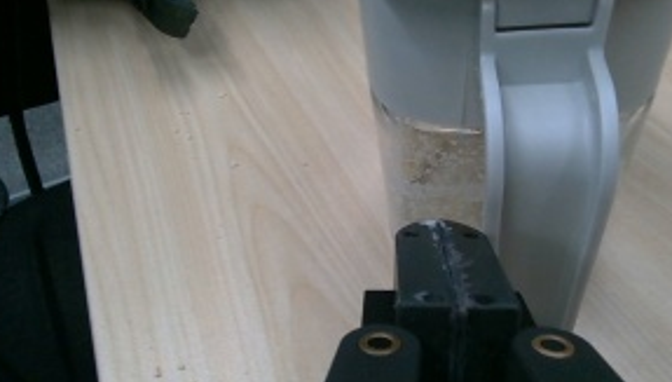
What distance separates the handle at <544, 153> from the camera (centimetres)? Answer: 10.9
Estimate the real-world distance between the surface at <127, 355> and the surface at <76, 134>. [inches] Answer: 5.3
